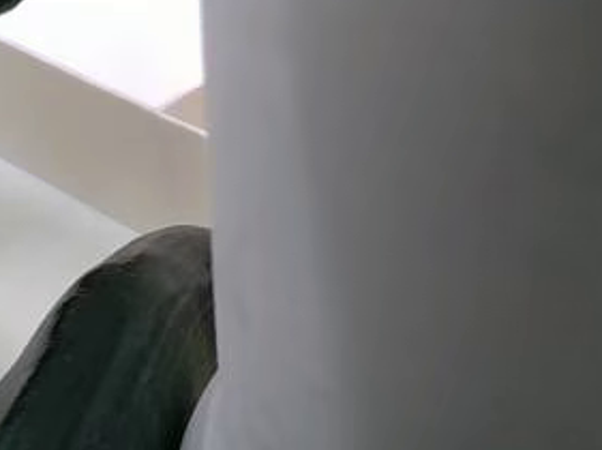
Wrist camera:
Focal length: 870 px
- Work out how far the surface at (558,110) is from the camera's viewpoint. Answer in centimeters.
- About 5.1 centimeters
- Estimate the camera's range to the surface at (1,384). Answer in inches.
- About 2.8 inches
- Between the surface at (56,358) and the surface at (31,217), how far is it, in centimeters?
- About 10.9 centimeters
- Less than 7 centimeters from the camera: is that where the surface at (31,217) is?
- No
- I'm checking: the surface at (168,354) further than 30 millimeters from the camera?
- Yes
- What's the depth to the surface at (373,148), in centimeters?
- About 5.7 centimeters
